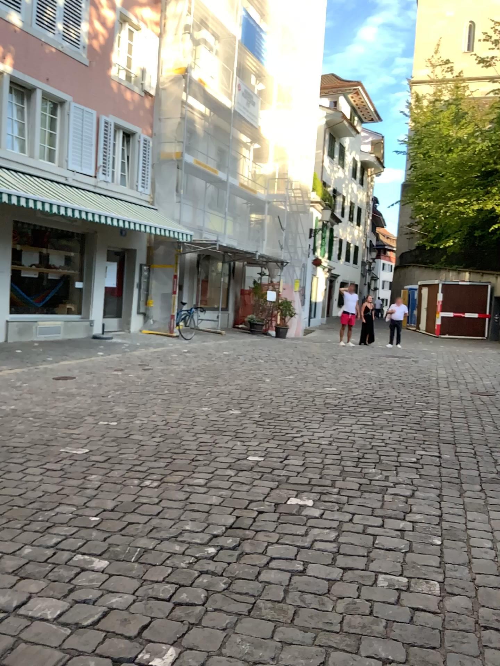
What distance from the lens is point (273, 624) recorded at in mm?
2066

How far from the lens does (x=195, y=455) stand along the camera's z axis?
4082 mm

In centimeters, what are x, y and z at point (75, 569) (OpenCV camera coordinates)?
(-76, 107, 244)

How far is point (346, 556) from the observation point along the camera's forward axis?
101 inches

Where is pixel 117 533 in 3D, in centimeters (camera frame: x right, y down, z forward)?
(-66, 104, 280)

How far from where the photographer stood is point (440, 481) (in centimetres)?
359

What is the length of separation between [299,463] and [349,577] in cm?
154

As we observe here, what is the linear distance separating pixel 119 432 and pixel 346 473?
6.57 ft

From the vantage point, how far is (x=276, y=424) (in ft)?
16.4

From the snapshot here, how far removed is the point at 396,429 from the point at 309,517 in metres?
2.05

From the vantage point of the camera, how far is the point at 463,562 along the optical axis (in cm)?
253

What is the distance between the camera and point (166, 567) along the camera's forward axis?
2463 mm

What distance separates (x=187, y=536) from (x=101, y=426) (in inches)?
92.0

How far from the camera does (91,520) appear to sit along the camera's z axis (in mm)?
2947

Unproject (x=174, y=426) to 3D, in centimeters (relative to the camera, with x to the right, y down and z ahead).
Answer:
(-65, 89, 489)

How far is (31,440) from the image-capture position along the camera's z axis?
4.47 meters

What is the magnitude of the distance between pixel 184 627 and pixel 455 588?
112cm
